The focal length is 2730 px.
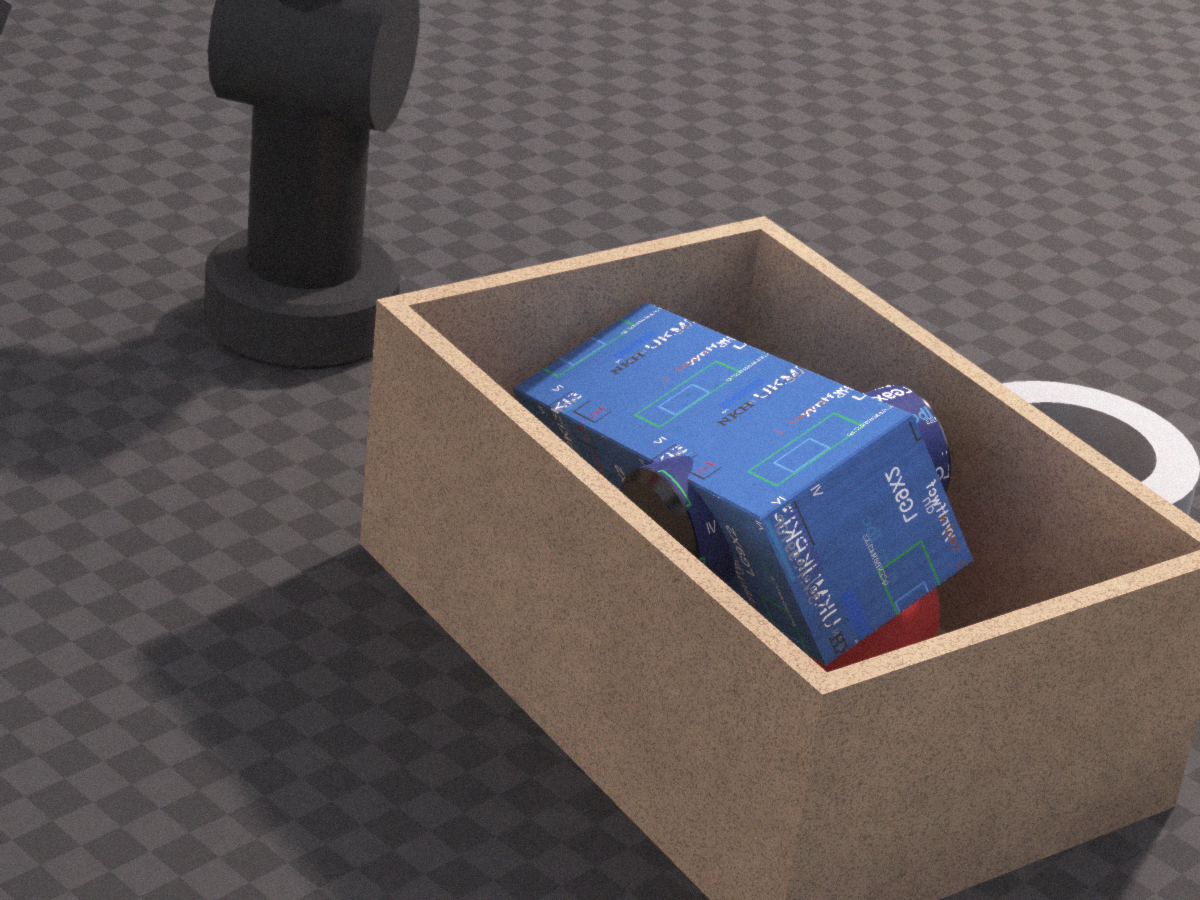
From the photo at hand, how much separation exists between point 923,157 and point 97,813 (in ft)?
2.467

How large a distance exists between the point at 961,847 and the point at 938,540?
0.378 feet

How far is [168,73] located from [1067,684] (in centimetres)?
78.0

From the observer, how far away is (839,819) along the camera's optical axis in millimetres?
956

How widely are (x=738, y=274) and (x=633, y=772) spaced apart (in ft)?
0.916

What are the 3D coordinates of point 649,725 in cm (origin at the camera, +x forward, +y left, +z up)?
(101.3, -1.8, -10.2)

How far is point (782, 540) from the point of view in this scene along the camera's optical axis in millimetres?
1000

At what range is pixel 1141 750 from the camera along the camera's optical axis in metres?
1.047

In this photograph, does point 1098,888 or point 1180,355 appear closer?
point 1098,888

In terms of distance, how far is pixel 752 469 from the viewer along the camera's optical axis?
102.6 cm

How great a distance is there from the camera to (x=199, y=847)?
1000 mm

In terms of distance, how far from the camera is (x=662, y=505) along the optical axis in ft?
3.401

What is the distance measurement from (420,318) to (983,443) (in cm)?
23.5

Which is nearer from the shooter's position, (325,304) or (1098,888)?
(1098,888)

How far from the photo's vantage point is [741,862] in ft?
3.217

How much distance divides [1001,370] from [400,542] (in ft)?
1.224

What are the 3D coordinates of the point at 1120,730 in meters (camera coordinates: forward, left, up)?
(1.031, -0.196, -0.106)

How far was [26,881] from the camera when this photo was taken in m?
0.974

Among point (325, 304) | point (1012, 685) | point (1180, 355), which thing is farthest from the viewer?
point (1180, 355)

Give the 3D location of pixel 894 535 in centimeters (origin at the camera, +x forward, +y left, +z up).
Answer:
(102.3, -11.0, -3.2)

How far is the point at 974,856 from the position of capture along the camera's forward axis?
101.7 centimetres

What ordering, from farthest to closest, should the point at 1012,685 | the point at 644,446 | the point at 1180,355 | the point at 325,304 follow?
the point at 1180,355, the point at 325,304, the point at 644,446, the point at 1012,685

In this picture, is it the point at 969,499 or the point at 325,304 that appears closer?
the point at 969,499
